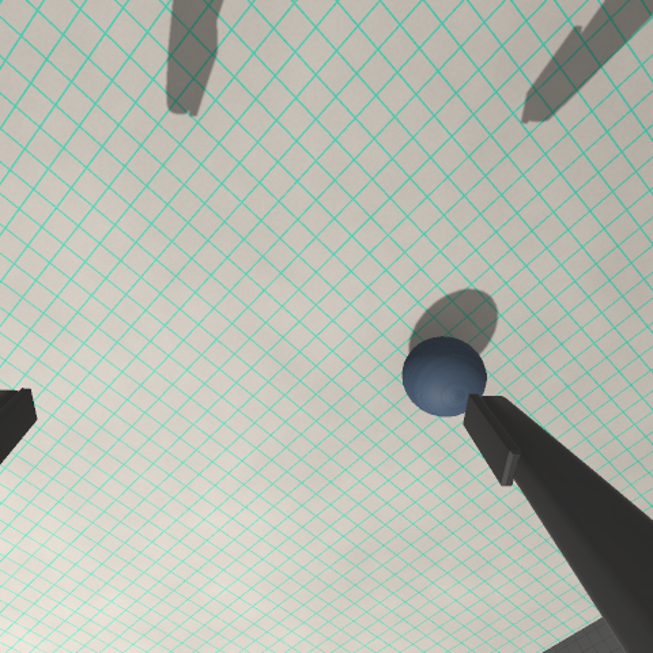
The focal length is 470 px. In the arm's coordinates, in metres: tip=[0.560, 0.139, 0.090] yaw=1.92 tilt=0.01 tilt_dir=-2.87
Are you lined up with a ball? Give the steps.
Ball: pixel (444, 376)
Spot straight below the gripper: (262, 294)
Gap right in the picture ≈ 0.057 m
Gap up in the picture ≈ -0.018 m
Picture right, in the arm's axes = (cos(yaw), sin(yaw)) = (cos(1.92), sin(1.92)) = (-0.342, 0.940)
Picture up, in the arm's axes = (-sin(yaw), cos(yaw)) = (-0.940, -0.342)
Move = gap right * picture right + gap up * picture up = 0.057 * (-0.342, 0.940) + (-0.018) * (-0.940, -0.342) = (-0.003, 0.060) m
Target = tip + move = (0.560, 0.139) + (-0.003, 0.060) = (0.557, 0.199) m
Distance to move = sqrt((-0.003)^2 + 0.060^2) = 0.060 m
Lined up (within 0.02 m)? 0.060 >= 0.02, so no
